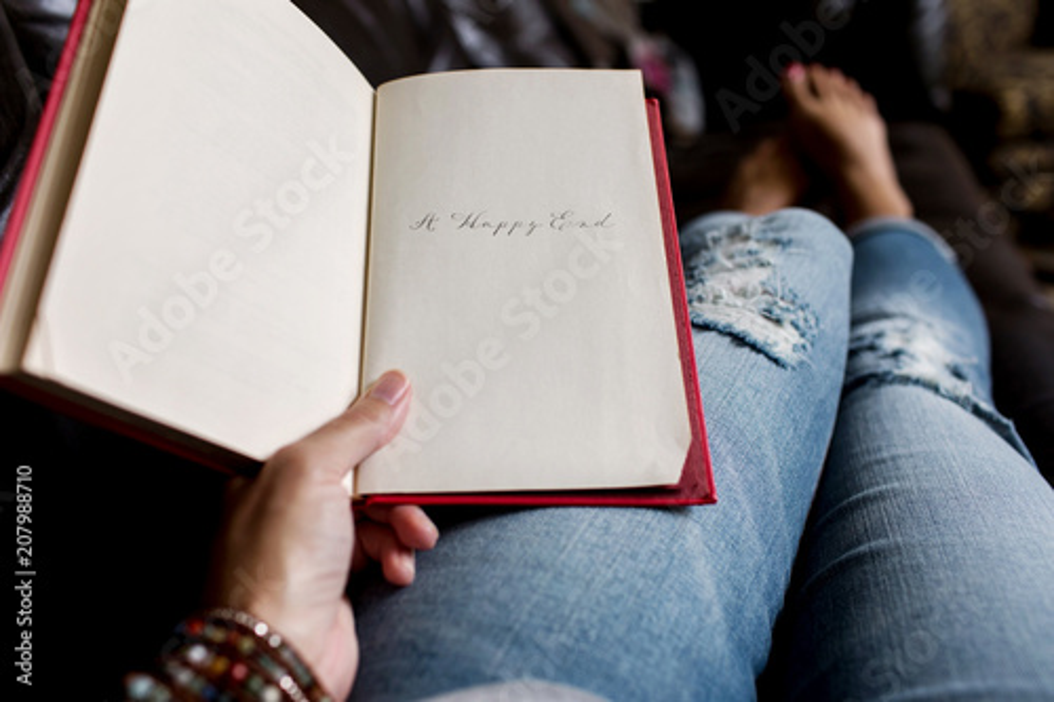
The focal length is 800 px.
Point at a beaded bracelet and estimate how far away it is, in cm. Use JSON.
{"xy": [226, 665], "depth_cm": 28.6}
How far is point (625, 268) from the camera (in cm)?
38.2
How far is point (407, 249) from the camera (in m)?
0.39
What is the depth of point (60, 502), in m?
0.38
